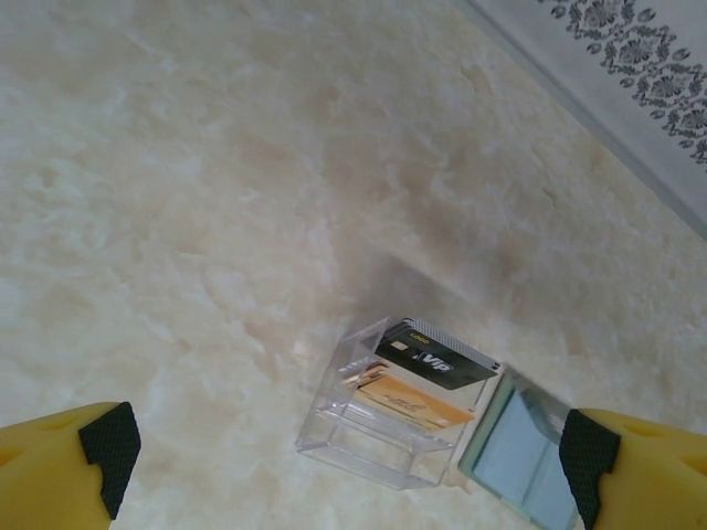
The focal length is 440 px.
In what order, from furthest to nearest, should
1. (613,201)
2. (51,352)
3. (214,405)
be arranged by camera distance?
(613,201) → (214,405) → (51,352)

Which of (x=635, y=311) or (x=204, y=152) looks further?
(x=635, y=311)

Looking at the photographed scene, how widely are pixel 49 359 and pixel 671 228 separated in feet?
2.287

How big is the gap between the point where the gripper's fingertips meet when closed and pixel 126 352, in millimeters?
257

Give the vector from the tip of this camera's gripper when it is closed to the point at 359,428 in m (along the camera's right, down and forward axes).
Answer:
(0.010, 0.099, 0.266)

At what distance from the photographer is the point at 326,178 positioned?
375 millimetres

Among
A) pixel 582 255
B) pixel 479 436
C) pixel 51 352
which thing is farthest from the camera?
pixel 582 255

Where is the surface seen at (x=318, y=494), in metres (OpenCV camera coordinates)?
(-0.022, 0.178, 0.341)

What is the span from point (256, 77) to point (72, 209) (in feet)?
0.578

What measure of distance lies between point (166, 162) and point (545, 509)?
0.467 m

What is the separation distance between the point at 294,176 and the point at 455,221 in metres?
0.166

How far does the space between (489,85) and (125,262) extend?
0.400 metres

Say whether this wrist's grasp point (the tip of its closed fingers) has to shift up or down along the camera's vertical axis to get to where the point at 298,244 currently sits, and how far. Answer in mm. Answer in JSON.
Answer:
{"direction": "up", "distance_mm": 54}

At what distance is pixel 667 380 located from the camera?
0.532m

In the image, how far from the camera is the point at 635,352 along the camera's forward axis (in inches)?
20.20

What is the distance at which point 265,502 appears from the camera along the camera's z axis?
0.324 m

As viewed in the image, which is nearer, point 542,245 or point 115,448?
point 115,448

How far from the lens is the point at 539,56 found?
0.503 meters

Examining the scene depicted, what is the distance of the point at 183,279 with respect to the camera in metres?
0.320

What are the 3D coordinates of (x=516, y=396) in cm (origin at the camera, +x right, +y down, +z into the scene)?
(17.0, 12.8, 43.2)

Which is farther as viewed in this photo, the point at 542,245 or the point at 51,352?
the point at 542,245

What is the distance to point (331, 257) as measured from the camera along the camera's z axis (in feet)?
1.213

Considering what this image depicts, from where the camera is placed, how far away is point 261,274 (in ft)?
1.126

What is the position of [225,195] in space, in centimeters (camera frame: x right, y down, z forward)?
(-9.4, -5.7, 33.9)

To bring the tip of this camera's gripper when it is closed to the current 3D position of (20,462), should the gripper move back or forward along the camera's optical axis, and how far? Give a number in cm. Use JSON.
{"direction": "back", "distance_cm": 2.8}

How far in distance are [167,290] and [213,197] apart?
7.9 cm

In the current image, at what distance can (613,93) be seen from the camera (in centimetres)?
51.1
